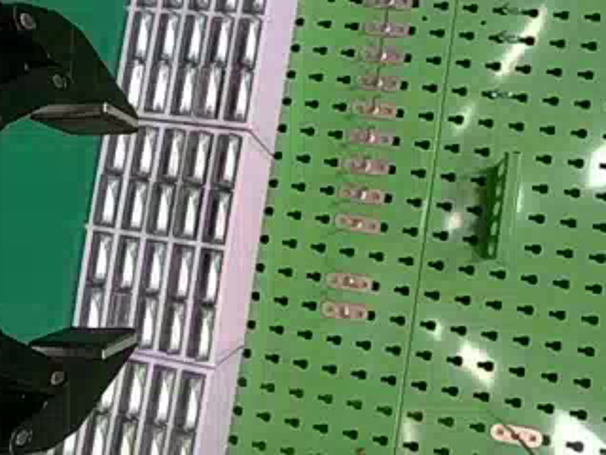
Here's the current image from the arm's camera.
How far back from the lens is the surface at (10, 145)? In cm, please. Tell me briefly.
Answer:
Measured from the camera, the surface at (10, 145) is 46.1 cm away.
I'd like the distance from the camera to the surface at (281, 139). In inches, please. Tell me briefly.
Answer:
In camera coordinates, the surface at (281, 139) has a depth of 28.6 in.
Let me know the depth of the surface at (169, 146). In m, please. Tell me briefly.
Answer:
The surface at (169, 146) is at a depth of 0.587 m.
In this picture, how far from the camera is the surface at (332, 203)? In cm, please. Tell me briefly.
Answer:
From where the picture was taken, the surface at (332, 203) is about 70.2 cm away.
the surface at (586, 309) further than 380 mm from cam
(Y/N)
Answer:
Y
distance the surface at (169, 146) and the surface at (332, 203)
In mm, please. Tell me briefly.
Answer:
Taking depth into account, the surface at (169, 146) and the surface at (332, 203) are 276 mm apart.
